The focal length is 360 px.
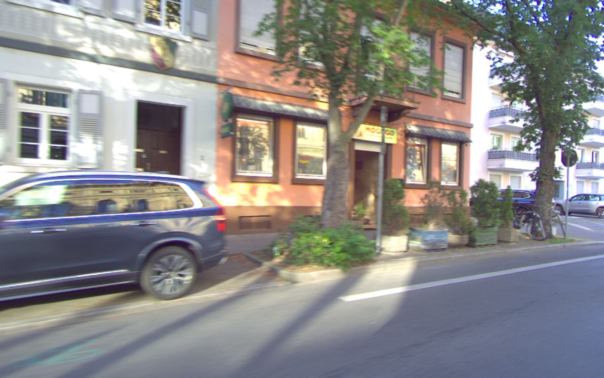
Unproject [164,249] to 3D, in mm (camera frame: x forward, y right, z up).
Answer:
(5037, -1982, -837)

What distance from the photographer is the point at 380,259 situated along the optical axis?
7.75 metres

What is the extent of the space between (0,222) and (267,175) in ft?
24.2

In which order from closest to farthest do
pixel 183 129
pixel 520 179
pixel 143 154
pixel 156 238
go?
1. pixel 156 238
2. pixel 183 129
3. pixel 143 154
4. pixel 520 179

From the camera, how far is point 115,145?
28.0 ft

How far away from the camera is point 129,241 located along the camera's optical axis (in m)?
4.70

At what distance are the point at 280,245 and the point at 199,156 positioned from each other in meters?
3.67

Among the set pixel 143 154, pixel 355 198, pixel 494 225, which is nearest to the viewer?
pixel 143 154

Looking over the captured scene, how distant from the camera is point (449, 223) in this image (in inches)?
391

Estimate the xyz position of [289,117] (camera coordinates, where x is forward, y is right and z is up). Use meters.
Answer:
(10.91, -0.40, 2.12)

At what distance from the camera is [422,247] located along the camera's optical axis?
8862 mm

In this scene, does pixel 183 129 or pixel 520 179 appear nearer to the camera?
pixel 183 129

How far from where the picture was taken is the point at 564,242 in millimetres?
11742

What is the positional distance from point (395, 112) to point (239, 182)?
20.6 feet

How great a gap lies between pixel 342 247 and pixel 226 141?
488 centimetres

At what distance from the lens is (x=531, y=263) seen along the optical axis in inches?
329

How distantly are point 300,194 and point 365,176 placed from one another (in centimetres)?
377

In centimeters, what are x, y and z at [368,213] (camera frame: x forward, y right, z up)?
(1382, 257, -89)

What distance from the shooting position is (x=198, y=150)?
9.61m

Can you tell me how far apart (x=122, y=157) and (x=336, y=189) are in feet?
17.5

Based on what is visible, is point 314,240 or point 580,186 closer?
point 314,240

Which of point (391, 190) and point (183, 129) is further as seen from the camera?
point (183, 129)

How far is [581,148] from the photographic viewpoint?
31.7 m
